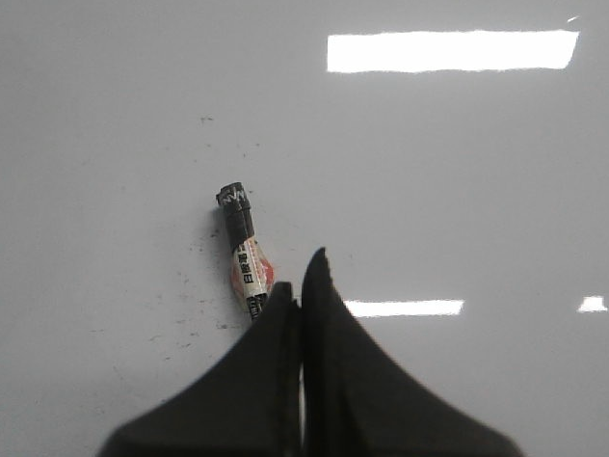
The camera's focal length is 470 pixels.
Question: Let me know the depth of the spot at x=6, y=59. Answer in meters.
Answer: 0.369 meters, roughly.

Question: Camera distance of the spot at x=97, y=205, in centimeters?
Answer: Estimated at 35.0 centimeters.

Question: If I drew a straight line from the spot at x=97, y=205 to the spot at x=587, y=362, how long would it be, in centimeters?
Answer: Straight line: 37.2 centimeters.

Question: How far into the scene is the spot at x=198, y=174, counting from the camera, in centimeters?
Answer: Somewhere near 36.0 centimeters.

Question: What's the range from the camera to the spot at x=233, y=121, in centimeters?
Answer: I'd say 37.0 centimeters.

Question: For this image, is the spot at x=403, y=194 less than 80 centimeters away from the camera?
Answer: Yes

